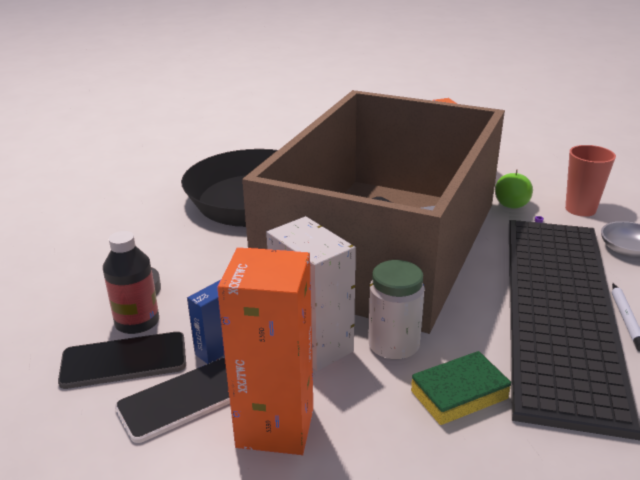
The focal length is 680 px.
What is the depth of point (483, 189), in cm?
103.0
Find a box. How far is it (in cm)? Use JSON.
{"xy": [268, 348], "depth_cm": 62.6}
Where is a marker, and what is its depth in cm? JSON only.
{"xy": [627, 315], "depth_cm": 86.7}
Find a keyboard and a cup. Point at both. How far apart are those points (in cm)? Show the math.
Keyboard: pixel (565, 334), depth ≈ 83.4 cm
Cup: pixel (587, 178), depth ≈ 107.6 cm
Gap in the image plane ≈ 24.7 cm
Depth gap = 107.6 − 83.4 = 24.2 cm
Distance = √(gap in the image plane² + depth gap²) = √(24.7² + 24.2²) = 34.6 cm
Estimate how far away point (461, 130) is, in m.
1.102
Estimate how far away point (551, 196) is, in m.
1.181
